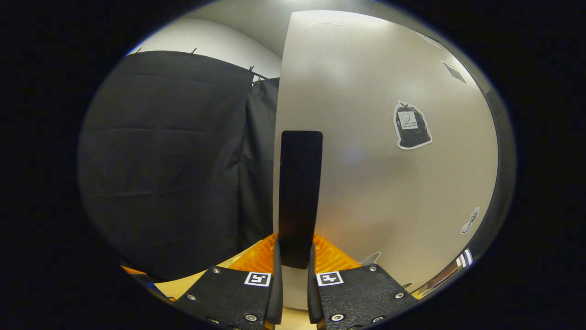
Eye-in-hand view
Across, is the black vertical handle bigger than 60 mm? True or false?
false
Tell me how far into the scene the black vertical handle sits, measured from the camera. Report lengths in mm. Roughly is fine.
Its depth is about 116 mm.
